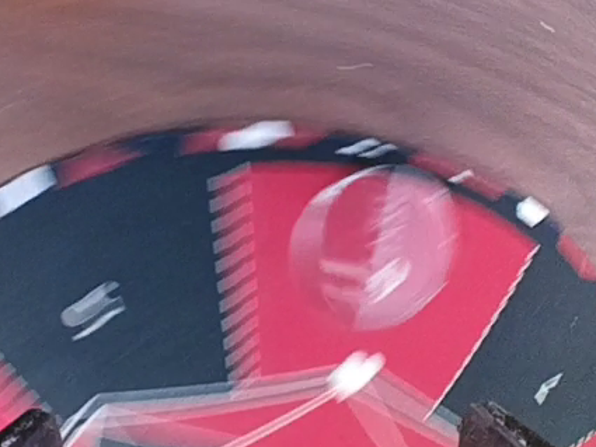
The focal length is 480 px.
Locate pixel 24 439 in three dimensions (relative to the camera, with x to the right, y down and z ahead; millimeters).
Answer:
(-54, 45, 78)

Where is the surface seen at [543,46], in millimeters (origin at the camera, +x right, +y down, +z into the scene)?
(118, -81, 195)

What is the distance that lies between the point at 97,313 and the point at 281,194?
0.09 meters

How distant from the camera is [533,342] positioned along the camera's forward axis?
212mm

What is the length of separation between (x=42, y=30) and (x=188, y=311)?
0.416ft

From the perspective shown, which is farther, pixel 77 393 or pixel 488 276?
pixel 488 276

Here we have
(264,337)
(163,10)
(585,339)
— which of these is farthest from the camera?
(585,339)

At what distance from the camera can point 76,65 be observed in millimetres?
163

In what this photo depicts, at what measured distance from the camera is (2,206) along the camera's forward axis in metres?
0.16

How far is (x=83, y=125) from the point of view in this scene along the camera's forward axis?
0.545 feet

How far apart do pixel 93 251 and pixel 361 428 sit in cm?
13.8

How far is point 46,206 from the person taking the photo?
0.17 metres

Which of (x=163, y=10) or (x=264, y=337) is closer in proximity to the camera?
(x=163, y=10)

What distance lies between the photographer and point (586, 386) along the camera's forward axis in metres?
0.22

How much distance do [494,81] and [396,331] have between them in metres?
0.12

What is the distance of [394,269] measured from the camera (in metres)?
0.19

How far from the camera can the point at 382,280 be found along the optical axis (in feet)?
0.63

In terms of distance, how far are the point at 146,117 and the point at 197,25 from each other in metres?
0.04

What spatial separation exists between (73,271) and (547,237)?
0.21 metres

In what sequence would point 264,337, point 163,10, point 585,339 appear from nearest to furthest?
point 163,10 → point 264,337 → point 585,339

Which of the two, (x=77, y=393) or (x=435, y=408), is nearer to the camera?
(x=77, y=393)

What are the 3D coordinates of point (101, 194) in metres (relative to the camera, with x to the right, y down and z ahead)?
(-0.074, -0.011, 0.169)

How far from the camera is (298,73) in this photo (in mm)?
178
